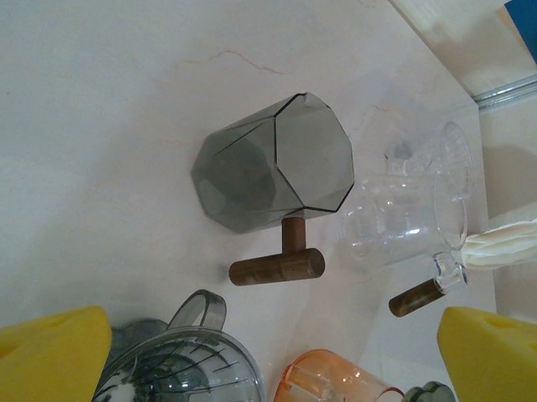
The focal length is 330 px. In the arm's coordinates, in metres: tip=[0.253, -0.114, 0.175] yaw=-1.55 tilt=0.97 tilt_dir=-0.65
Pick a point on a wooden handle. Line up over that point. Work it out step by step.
Wooden handle: pixel (304, 264)
Spot straight below the gripper: (106, 303)
Error right in the image ≈ 0.089 m
Error up in the image ≈ 0.023 m
Image right, in the arm's axes = (cos(yaw), sin(yaw)) = (cos(-1.55), sin(-1.55)) = (0.021, -1.000)
Image up, in the arm's axes = (-sin(yaw), cos(yaw)) = (1.000, 0.021)
Move = error right · image right + error up · image up = 0.089 · (0.021, -1.000) + 0.023 · (1.000, 0.021) = (0.025, -0.089) m
New position = tip + move = (0.253, -0.114) + (0.025, -0.089) = (0.278, -0.203) m
Length of the move = √(0.025² + (-0.089)²) = 0.092 m
Lined up already (within 0.02 m)? 0.092 ≥ 0.02, so no
